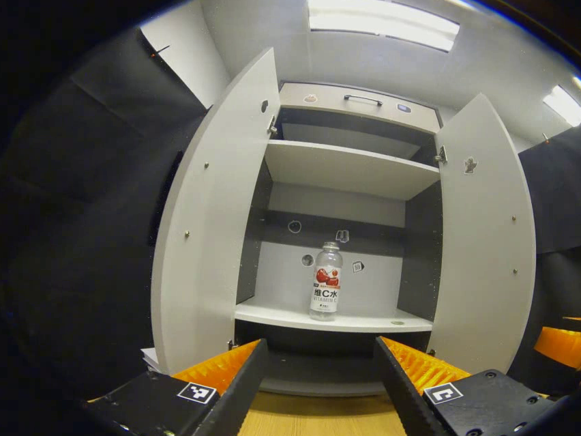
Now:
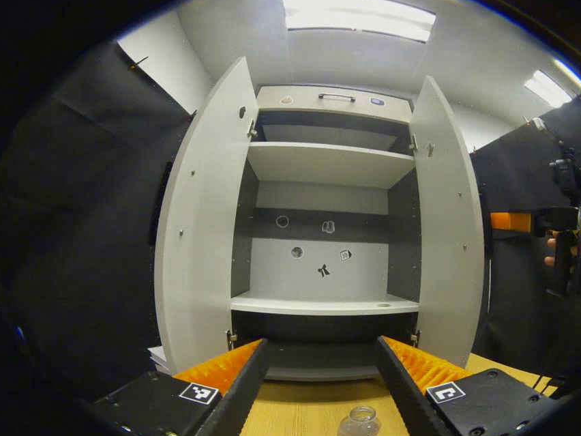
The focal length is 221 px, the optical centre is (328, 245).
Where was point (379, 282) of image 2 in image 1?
[391, 298]
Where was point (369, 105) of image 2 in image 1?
[396, 111]
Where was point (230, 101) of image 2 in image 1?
[252, 93]
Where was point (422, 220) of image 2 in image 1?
[444, 236]
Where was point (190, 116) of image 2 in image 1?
[206, 109]
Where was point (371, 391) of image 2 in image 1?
[373, 408]
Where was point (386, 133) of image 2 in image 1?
[410, 142]
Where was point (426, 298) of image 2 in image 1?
[441, 317]
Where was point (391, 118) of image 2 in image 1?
[418, 126]
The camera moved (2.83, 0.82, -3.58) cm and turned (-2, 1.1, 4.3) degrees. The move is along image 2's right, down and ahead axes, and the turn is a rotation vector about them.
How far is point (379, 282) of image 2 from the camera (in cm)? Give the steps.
Match in image 1: (391, 298)
Lens distortion: too large to triangulate
Depth by eye ≈ 76.1 cm
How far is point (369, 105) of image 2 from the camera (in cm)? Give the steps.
Match in image 1: (396, 111)
Lens distortion: too large to triangulate
Depth by eye ≈ 55.3 cm
